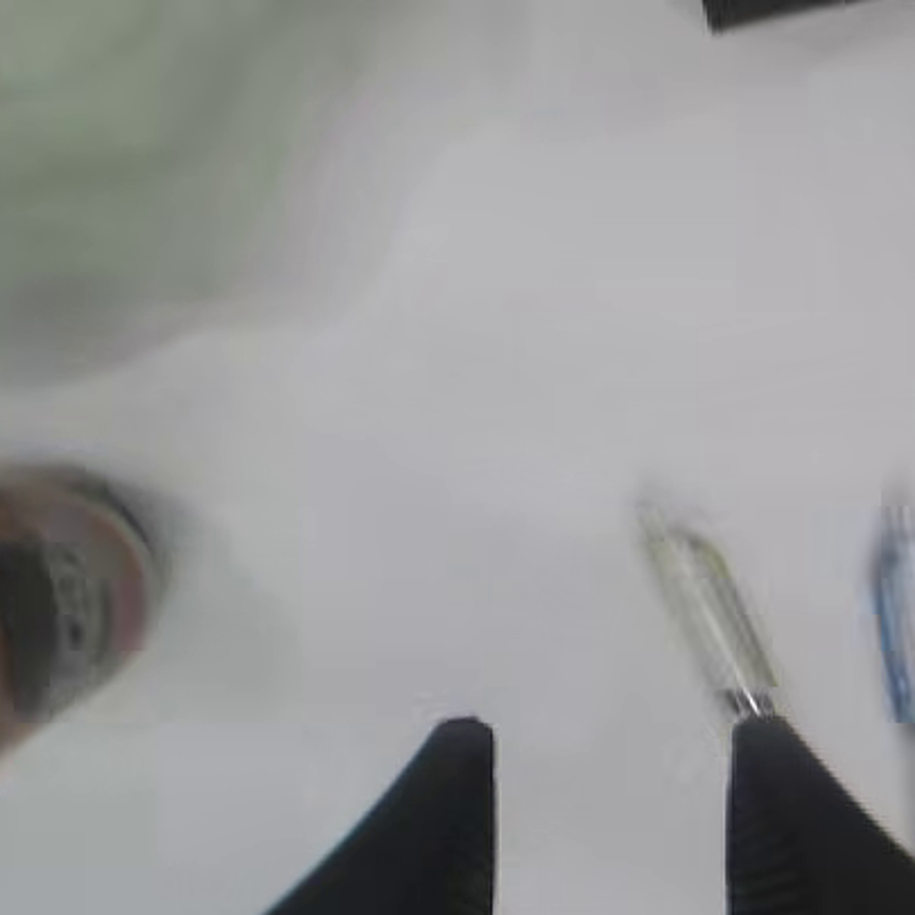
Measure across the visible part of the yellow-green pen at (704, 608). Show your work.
True span ~ 1.8 cm
Edge pixels: (676, 623), (740, 590)
Span in the image = sqrt((740 - 676)**2 + (623 - 590)**2) = 72 px
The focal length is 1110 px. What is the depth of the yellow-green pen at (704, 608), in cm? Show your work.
Depth = focal length * true span / span in the image = 1110 * 1.8 / 72 = 27.8 cm
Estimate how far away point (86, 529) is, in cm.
21.8
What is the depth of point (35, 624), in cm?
18.8
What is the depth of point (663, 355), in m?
0.275
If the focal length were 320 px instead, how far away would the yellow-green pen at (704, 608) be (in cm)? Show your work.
Depth = focal length * true span / span in the image = 320 * 1.8 / 72 = 8.0 cm
